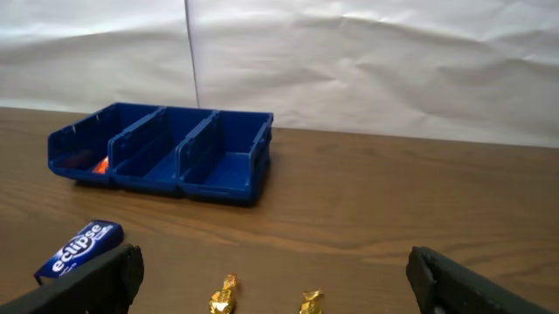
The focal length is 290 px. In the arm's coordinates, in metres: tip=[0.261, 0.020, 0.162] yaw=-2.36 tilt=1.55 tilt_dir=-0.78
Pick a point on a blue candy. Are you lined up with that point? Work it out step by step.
Blue candy: at (79, 249)
Going straight down, the gripper lands: below the image
Offset right in the image ≈ -0.201 m
Offset up in the image ≈ 0.126 m
Image right, in the arm's axes = (cos(yaw), sin(yaw)) = (cos(-2.36), sin(-2.36)) = (-0.710, -0.704)
Image up, in the arm's axes = (-sin(yaw), cos(yaw)) = (0.704, -0.710)
Move = offset right · image right + offset up · image up = -0.201 · (-0.710, -0.704) + 0.126 · (0.704, -0.710) = (0.231, 0.052) m
Goal = tip + move = (0.261, 0.020) + (0.231, 0.052) = (0.492, 0.072) m
Distance to move = √(0.231² + 0.052²) = 0.237 m
Lined up (within 0.02 m)? 0.237 ≥ 0.02, so no
